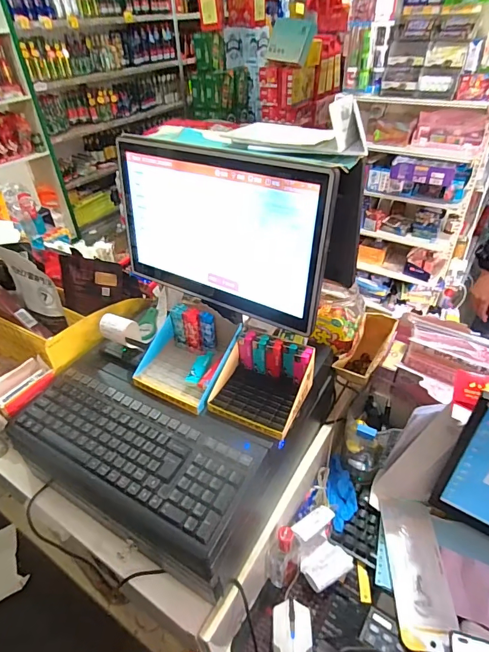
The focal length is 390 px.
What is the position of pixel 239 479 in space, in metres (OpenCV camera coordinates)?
(-0.006, 0.204, 0.523)

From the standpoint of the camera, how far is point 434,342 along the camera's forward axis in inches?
29.75

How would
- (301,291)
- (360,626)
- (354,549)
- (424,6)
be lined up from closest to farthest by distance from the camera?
(301,291) < (360,626) < (354,549) < (424,6)

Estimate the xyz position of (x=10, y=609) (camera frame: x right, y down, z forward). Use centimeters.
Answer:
(-84.4, 102.3, 142.0)

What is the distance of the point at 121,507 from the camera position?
0.554 meters

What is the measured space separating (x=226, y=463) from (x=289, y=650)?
33.1 centimetres

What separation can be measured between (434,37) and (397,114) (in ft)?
1.212

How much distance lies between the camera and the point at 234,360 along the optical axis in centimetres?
64.5

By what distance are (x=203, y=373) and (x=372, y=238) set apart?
6.478ft

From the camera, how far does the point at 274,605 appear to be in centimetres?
67.2

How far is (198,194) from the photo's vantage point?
598 mm

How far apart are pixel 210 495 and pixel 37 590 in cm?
141.9

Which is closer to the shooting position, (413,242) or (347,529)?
(347,529)

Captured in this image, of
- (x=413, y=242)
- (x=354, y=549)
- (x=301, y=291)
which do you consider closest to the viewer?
(x=301, y=291)

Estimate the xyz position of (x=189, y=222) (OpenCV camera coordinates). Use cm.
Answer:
(-8.9, -16.8, 64.0)

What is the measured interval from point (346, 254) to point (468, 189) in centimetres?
180.9

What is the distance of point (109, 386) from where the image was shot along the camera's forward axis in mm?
657

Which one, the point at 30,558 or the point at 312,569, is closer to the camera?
the point at 312,569

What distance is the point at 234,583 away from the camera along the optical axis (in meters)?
0.571

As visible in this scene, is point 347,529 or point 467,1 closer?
point 347,529

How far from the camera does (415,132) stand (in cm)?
201.1

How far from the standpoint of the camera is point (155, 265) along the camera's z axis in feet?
2.399

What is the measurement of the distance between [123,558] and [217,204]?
0.548m
